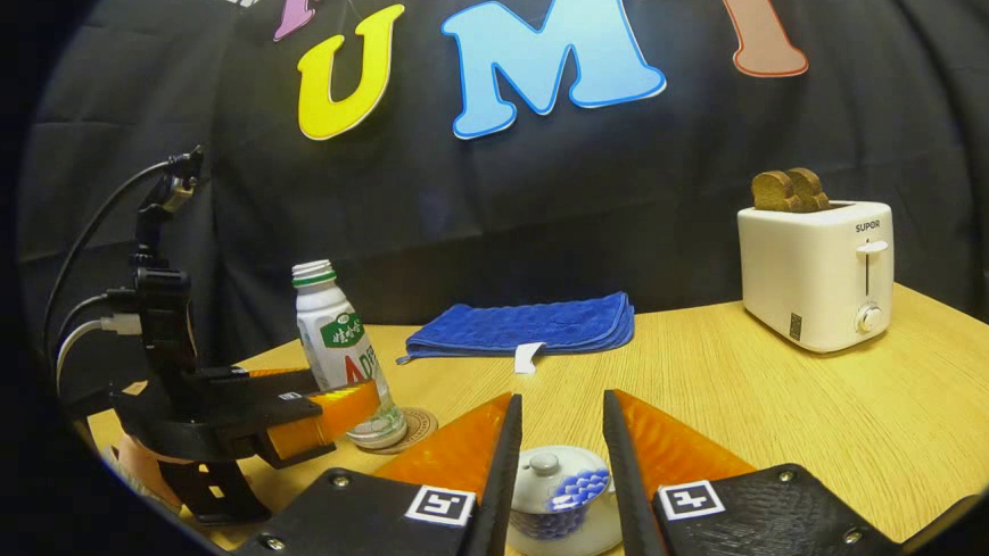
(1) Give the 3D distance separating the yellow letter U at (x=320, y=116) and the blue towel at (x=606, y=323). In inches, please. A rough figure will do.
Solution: 28
